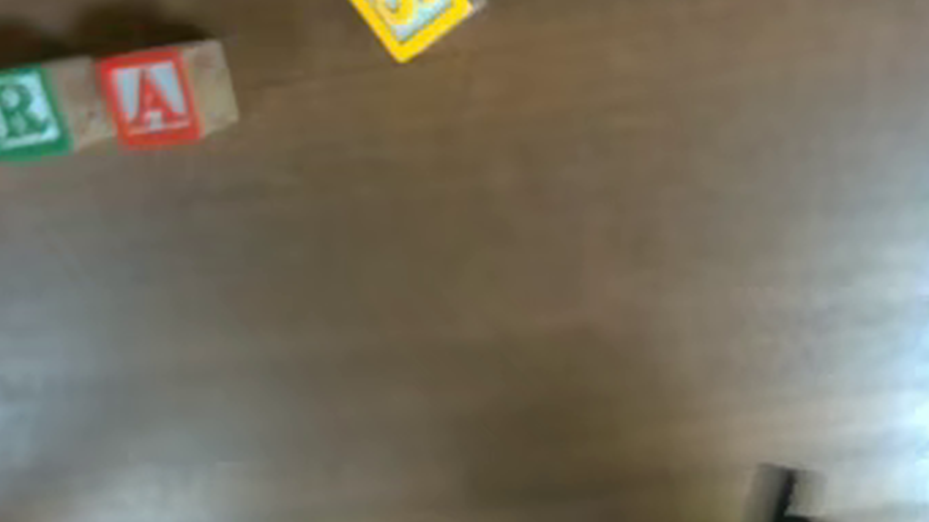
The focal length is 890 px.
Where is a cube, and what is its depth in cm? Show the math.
Location: (168, 86)
Edge pixels: (108, 106), (229, 86)
Apparent span = sqrt((229 - 108)^2 + (106 - 86)^2) = 123 px
Actual span ≈ 3.9 cm
Depth = focal length * actual span / apparent span = 890 * 3.9 / 123 = 28.2 cm
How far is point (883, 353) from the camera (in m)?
0.336
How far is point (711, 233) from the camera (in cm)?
32.5
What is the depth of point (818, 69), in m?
0.301
